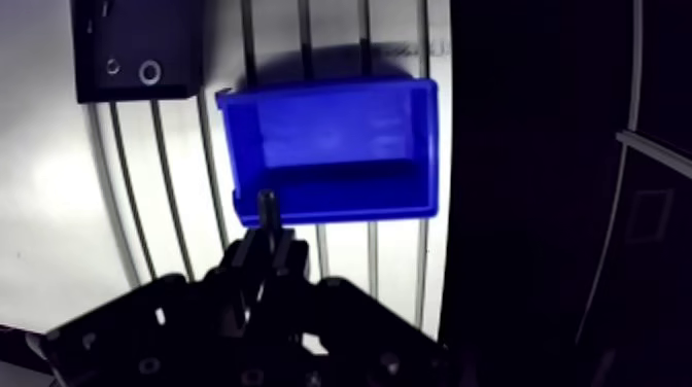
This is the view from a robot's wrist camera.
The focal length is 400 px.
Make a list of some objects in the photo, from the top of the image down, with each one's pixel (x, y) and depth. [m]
1. black plastic tray: [125, 49], 0.309 m
2. metal ring: [151, 64], 0.312 m
3. metal ring: [112, 67], 0.316 m
4. blue plastic bin: [351, 150], 0.350 m

